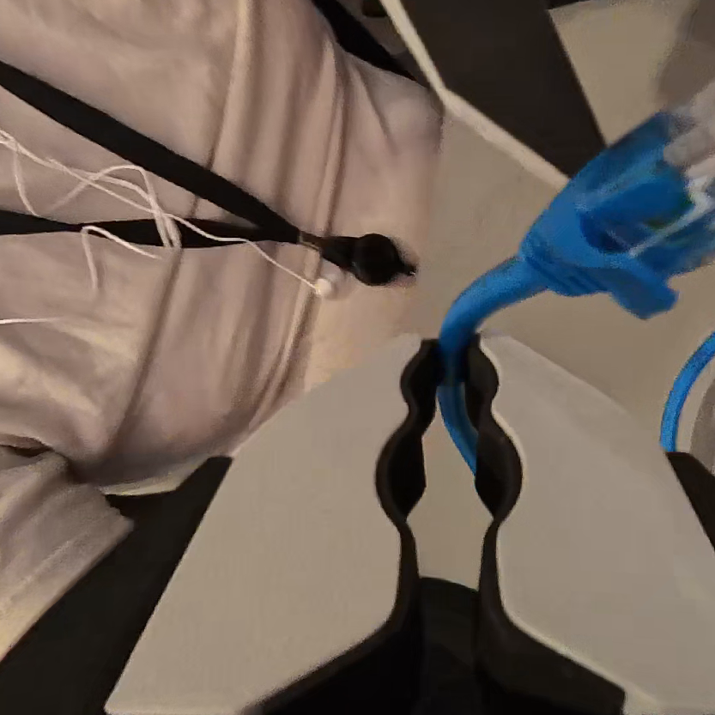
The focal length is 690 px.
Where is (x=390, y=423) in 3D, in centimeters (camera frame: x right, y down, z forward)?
(0.6, 1.0, 10.2)

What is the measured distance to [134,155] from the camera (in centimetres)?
36.5

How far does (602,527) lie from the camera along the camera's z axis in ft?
0.261

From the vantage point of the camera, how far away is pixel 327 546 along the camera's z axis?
82 millimetres

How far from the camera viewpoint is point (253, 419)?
433 millimetres

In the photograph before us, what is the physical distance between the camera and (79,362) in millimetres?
365

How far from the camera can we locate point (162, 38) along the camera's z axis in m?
0.374

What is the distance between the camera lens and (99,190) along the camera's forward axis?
0.372 m

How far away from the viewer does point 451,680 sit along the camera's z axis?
29.3 centimetres

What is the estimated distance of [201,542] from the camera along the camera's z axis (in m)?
0.085
